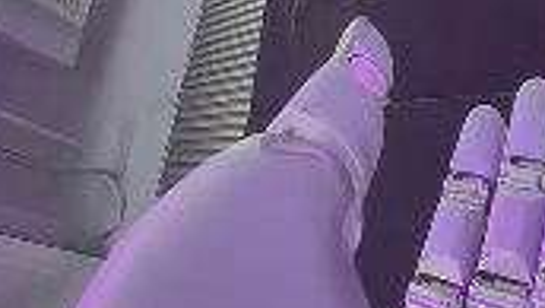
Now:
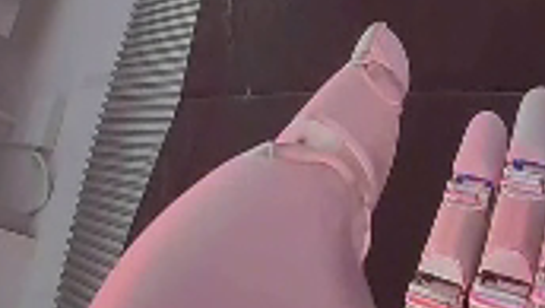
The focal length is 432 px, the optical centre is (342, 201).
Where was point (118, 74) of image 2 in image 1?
[185, 96]
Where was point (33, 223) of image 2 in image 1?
[106, 245]
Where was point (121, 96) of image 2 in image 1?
[189, 117]
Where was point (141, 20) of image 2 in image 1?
[204, 40]
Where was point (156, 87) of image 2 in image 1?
[224, 106]
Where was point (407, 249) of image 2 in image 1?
hidden
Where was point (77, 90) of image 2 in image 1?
[144, 114]
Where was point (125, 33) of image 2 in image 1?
[189, 54]
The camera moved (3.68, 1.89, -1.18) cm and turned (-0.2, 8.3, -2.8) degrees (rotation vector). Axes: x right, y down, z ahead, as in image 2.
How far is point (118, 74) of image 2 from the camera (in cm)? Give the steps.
Same point in image 1: (185, 96)
Lens distortion: too large to triangulate
Estimated depth ≈ 137.5 cm
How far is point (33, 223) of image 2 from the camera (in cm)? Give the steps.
Same point in image 1: (106, 245)
Lens distortion: too large to triangulate
Estimated depth ≈ 136.2 cm
